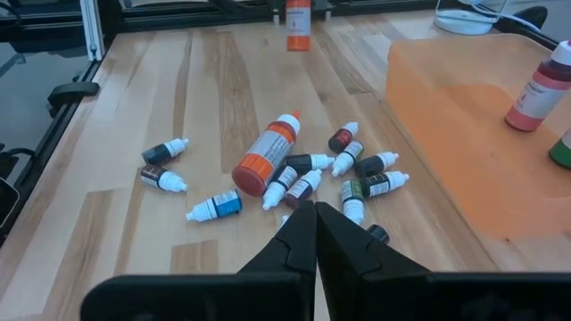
Operator: Width of the red-capped food coloring bottle at (252, 173) please. Give it in millimeters. Roughly is fine.
Robot: 32 millimetres.
Operator: what depth is the red-capped food coloring bottle at (252, 173) at
Give it in millimeters. Roughly is fine.
Robot: 260 millimetres.
Operator: Estimate the true distance between the white cap at (353, 206) and the larger red-orange bottle at (300, 12). Give it in millimeters. Roughly is fine.
Robot: 293 millimetres.
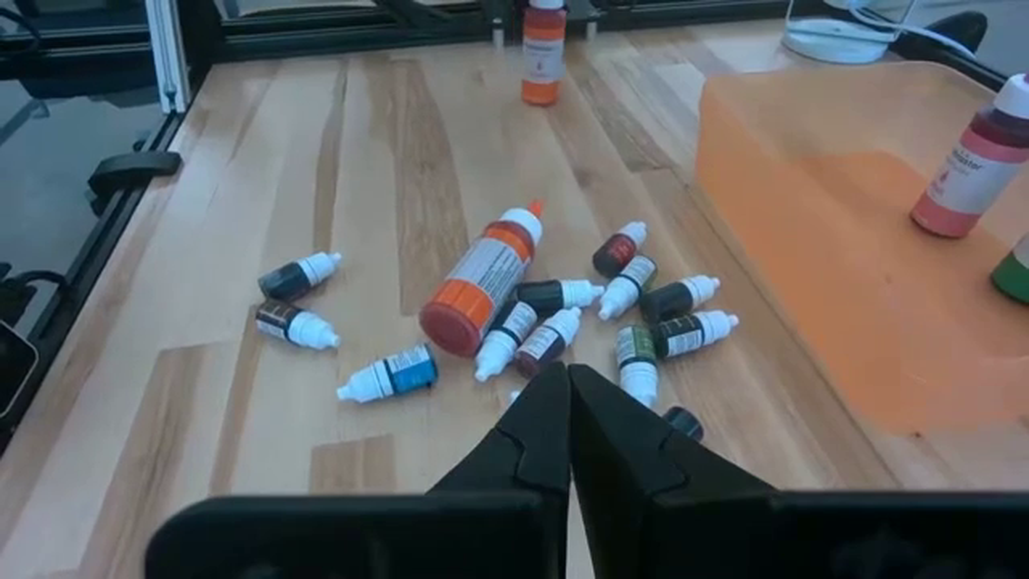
Operator: what depth is the white cap at (312, 332) at
Give it in millimeters. Roughly is fine.
Robot: 273 millimetres.
Operator: Estimate the true distance between the larger red-orange bottle at (544, 31) and the white cap at (312, 332). Give it in millimeters. Roughly is fine.
Robot: 319 millimetres.
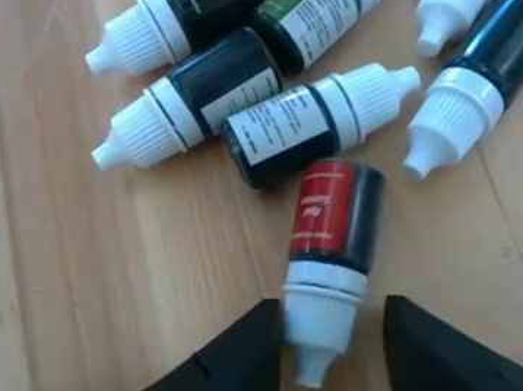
Operator: what depth is the red-labelled vial at
Give it in millimeters. Roughly is fine.
Robot: 98 millimetres.
